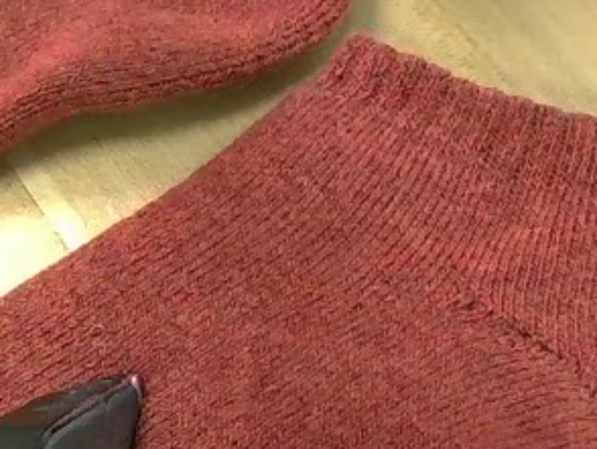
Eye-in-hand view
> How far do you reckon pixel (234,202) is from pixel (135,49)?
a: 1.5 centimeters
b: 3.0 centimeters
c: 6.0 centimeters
b
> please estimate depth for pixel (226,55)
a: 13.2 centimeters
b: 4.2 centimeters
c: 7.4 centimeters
a
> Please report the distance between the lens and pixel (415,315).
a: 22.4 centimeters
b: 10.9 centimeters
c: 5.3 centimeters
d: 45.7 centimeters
b
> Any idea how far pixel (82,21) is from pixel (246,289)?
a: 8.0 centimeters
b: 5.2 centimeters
b
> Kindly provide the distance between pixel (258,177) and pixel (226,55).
2.3 centimeters
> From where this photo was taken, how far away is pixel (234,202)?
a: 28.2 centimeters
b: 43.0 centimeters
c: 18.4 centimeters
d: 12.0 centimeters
d
